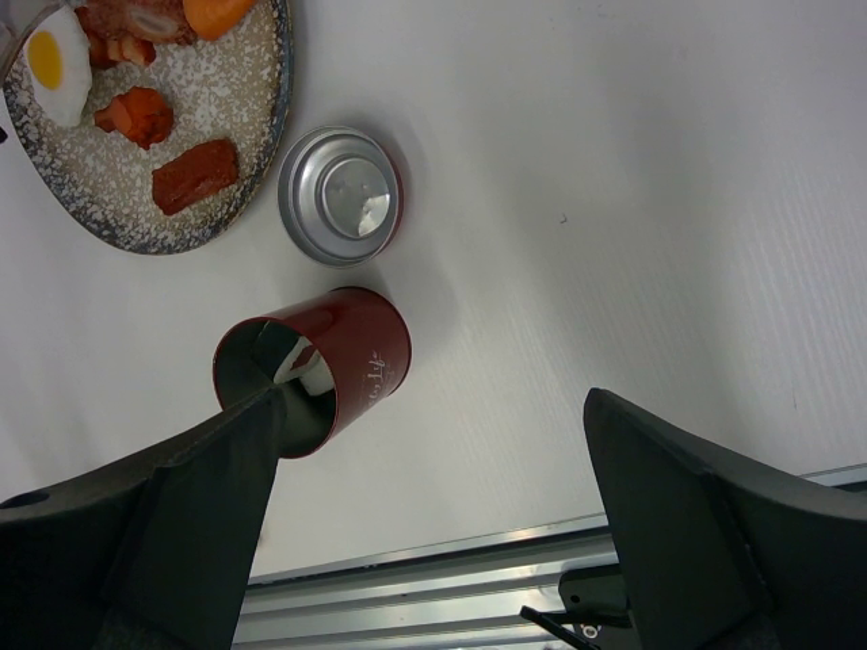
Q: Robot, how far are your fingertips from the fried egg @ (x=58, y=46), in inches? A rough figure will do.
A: Roughly 17 inches.
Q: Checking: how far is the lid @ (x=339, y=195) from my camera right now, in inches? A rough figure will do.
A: Roughly 14 inches.
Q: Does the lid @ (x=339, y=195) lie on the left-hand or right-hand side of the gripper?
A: Left.
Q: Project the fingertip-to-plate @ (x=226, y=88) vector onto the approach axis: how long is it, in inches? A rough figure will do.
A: Roughly 11 inches.
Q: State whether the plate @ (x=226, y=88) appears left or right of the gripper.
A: Left.
